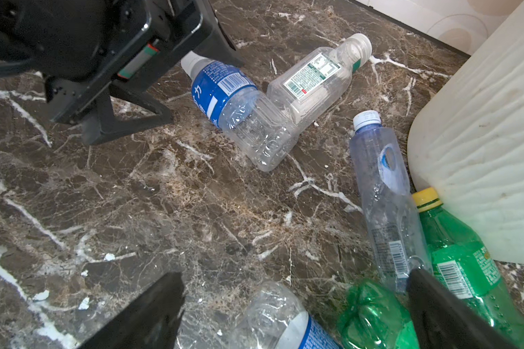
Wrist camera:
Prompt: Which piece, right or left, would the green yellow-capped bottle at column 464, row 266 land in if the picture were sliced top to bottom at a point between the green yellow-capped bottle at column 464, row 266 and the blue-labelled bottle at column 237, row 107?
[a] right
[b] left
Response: a

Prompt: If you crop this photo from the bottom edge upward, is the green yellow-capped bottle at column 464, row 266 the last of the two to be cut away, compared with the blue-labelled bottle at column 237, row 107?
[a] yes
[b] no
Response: b

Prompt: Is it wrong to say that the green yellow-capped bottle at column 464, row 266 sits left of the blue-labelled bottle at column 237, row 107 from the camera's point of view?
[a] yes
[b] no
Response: a

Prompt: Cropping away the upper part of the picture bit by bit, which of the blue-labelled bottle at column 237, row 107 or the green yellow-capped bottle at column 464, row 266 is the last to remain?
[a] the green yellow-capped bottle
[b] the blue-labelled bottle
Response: a

